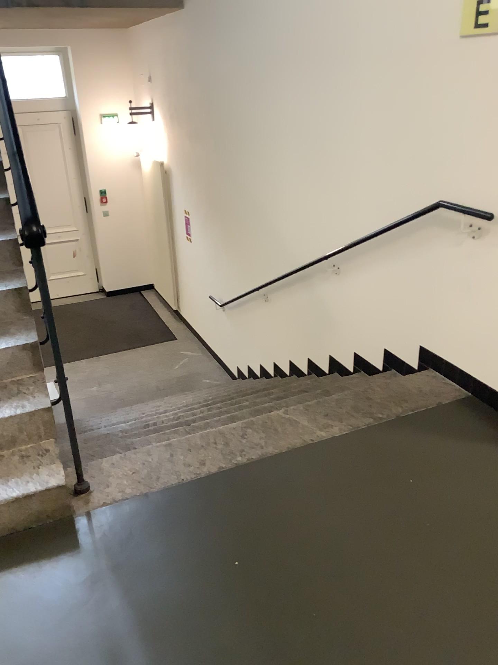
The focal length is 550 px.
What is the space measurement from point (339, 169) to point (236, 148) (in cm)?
164

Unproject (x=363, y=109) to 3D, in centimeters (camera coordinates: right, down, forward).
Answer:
(64, -120, 305)

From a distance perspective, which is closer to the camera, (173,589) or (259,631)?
(259,631)

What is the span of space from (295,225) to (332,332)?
830mm

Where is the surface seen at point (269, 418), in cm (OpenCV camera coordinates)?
(11, 45, 265)

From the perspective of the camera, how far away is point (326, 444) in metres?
2.40

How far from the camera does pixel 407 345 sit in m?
3.11

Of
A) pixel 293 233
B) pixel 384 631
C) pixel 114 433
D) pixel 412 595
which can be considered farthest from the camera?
pixel 293 233

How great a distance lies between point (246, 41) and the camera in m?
4.24

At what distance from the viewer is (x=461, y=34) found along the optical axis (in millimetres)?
2326

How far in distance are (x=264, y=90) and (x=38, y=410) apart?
2.98 meters

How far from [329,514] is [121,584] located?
755mm

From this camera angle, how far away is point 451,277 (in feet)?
8.81

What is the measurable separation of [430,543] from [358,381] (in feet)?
4.04

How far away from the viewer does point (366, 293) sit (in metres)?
3.40

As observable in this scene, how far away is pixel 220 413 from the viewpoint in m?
3.10

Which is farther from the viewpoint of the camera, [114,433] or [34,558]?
[114,433]

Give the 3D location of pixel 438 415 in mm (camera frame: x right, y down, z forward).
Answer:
(887, 420, 2562)

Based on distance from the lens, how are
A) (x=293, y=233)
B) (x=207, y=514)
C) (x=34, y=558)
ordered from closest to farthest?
1. (x=34, y=558)
2. (x=207, y=514)
3. (x=293, y=233)

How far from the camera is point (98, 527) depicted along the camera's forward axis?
1.97 meters

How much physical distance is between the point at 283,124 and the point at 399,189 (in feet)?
4.46

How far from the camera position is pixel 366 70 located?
2.97m

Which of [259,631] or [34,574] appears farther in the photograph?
[34,574]
